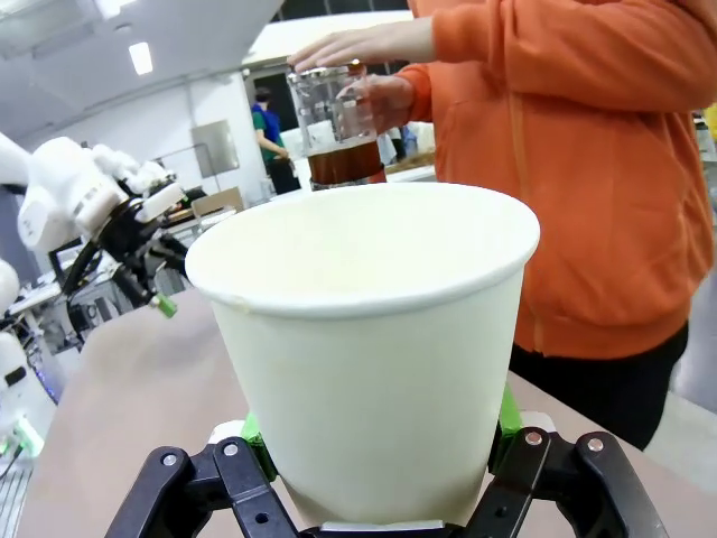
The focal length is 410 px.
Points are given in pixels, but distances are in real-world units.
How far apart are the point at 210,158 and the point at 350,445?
6724 millimetres

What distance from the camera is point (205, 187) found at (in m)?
6.126

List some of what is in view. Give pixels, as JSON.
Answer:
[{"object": "cup", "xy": [370, 337]}]

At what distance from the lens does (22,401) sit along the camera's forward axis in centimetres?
60.9

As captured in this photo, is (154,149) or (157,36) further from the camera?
(154,149)

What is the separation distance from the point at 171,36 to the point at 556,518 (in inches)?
186.30

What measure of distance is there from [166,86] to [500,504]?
693.9 cm

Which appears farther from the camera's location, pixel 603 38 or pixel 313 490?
pixel 603 38

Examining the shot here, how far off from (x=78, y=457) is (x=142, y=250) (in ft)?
1.025

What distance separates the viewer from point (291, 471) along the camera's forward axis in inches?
3.60

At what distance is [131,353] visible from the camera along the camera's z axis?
2.210ft

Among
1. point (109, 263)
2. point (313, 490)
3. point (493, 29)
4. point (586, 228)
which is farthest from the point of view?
point (109, 263)

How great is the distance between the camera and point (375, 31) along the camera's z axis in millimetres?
365

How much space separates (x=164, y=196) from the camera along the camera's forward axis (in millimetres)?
509

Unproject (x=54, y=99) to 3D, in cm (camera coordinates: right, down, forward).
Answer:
(-377.8, -223.5, 368.1)

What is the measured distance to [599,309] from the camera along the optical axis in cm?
35.0

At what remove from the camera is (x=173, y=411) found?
0.475m

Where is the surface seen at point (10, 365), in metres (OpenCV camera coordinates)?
(-0.710, 0.176, 0.598)
